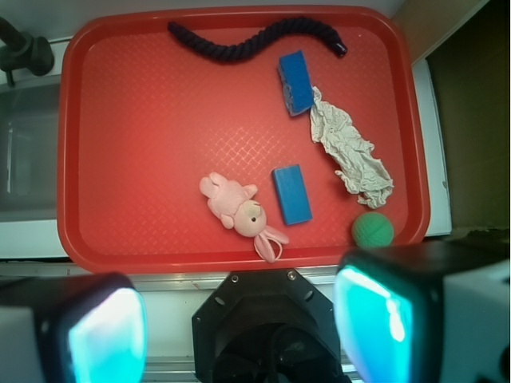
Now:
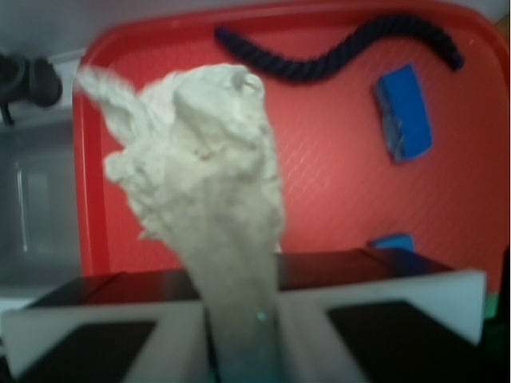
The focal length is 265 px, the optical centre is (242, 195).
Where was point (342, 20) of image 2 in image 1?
[257, 22]
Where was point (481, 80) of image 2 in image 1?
[361, 63]
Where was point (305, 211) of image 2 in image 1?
[225, 150]
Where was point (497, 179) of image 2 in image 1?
[373, 133]
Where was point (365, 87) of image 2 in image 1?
[271, 66]
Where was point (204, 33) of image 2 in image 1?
[161, 27]
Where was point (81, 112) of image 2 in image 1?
[68, 75]
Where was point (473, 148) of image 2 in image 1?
[352, 110]
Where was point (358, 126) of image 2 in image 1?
[265, 92]
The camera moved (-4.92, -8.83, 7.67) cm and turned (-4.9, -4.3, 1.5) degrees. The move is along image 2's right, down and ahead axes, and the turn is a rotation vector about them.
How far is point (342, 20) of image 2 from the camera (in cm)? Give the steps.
In image 1: (257, 22)
Lens distortion: too large to triangulate
Depth by eye ≈ 21.1 cm
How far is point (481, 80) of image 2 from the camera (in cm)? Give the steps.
In image 1: (361, 63)
Lens distortion: too large to triangulate
Depth by eye ≈ 20.8 cm
